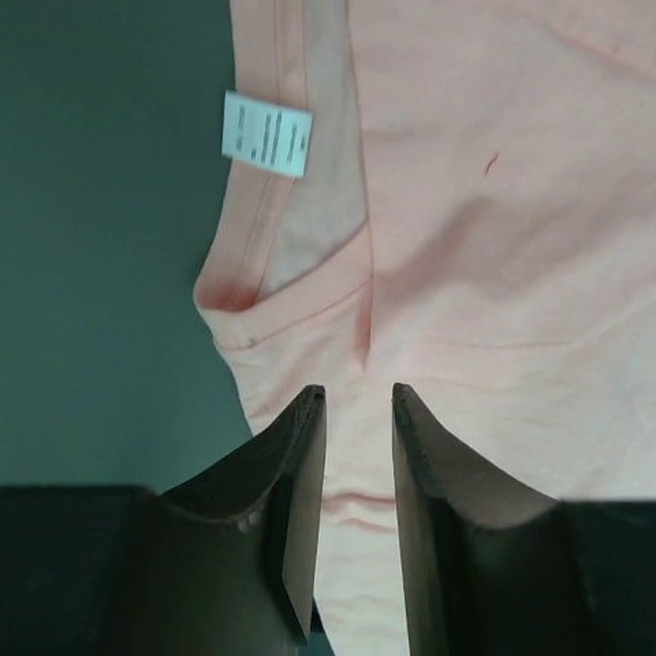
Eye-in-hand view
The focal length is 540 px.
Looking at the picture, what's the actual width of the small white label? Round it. approx. 3 cm
